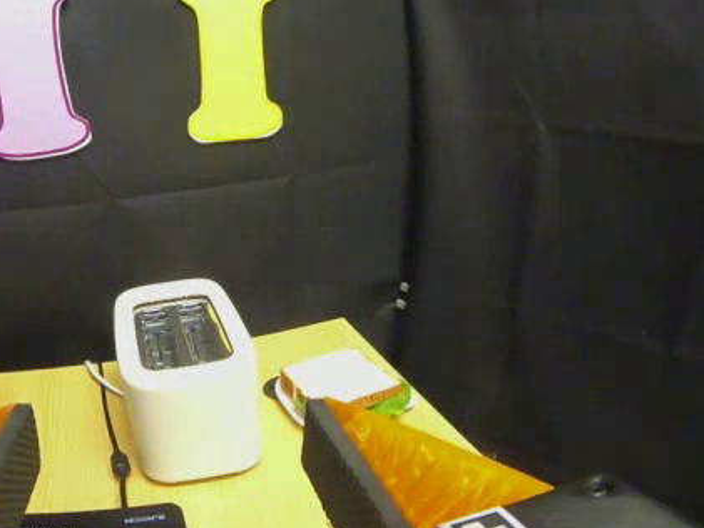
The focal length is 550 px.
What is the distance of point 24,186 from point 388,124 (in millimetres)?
670

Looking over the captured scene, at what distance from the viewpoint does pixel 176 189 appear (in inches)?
31.71

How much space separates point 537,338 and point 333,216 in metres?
0.471

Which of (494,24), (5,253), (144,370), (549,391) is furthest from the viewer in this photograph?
(549,391)

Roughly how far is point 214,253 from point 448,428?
518mm

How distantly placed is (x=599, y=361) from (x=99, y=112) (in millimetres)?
958

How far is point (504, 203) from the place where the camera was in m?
0.945

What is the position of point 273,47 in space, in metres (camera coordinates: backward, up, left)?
(-0.816, 0.403, 0.115)

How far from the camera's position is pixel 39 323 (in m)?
0.754

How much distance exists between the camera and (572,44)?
0.761 metres

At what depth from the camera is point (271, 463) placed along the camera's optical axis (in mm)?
539

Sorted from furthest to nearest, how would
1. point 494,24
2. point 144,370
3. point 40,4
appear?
point 494,24, point 40,4, point 144,370

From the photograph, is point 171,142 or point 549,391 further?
point 549,391

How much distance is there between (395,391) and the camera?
1.904 ft

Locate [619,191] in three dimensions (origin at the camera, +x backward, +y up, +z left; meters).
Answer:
(-0.788, 0.104, -0.445)

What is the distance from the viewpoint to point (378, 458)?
0.402 ft

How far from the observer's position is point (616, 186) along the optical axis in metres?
0.791

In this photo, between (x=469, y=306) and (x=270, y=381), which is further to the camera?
(x=469, y=306)

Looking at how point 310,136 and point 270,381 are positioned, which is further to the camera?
point 310,136

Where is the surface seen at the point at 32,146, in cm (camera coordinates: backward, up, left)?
(-65.1, 18.6, 45.3)

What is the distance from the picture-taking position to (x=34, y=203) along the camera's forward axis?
684 mm

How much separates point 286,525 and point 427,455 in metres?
0.409

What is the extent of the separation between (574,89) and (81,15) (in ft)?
2.586
